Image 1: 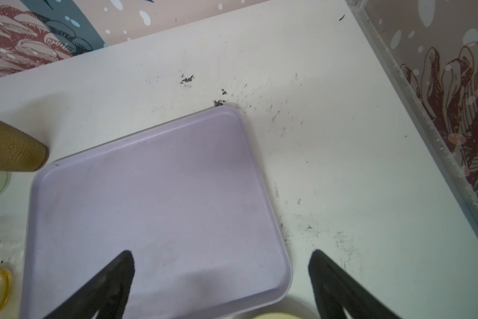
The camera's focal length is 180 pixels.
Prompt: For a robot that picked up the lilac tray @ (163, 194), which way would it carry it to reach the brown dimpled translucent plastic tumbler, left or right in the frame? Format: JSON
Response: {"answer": "left"}

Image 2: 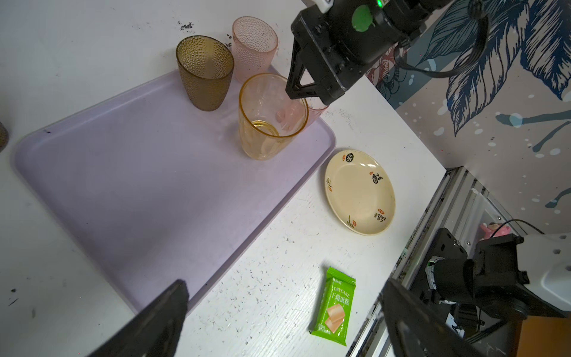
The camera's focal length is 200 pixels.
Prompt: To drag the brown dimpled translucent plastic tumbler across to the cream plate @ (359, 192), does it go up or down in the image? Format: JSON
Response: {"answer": "down"}

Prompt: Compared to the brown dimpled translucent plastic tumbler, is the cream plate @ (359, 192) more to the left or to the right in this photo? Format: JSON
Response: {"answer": "right"}

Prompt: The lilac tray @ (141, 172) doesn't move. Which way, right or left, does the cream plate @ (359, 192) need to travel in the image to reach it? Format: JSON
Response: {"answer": "left"}

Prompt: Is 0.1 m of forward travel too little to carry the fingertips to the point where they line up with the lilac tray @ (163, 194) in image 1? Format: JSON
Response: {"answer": true}

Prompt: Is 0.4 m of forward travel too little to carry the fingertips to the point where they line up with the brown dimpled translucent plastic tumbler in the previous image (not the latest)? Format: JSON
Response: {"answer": false}

